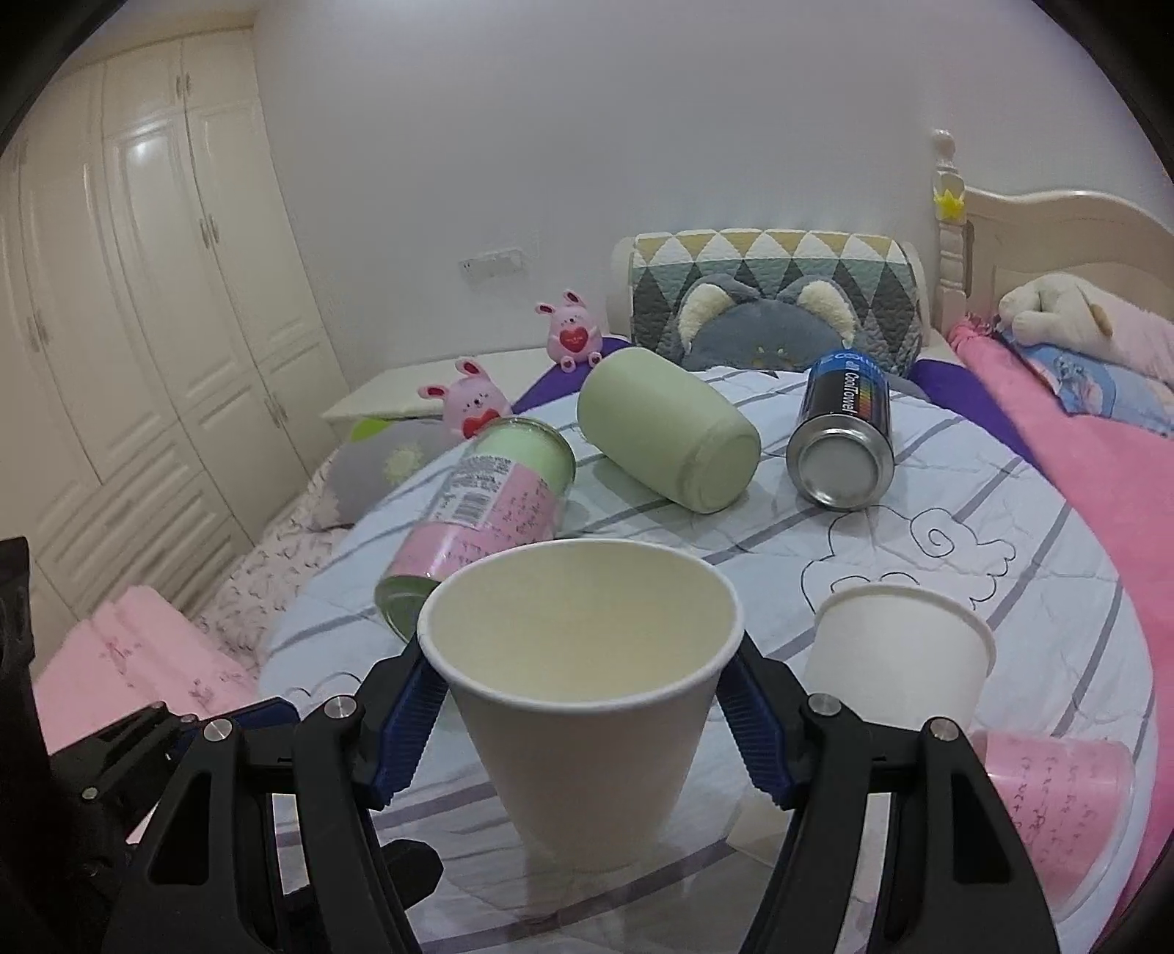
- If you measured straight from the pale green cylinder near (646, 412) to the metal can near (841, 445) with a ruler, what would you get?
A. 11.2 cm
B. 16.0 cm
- A.
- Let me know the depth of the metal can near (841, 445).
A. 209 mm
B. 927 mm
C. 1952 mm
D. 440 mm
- A.
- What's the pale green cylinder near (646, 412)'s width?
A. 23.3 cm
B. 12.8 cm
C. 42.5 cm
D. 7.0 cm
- D.
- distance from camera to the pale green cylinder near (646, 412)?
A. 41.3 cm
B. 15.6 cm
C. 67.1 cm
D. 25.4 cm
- D.
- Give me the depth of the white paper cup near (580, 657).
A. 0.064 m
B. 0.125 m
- B.
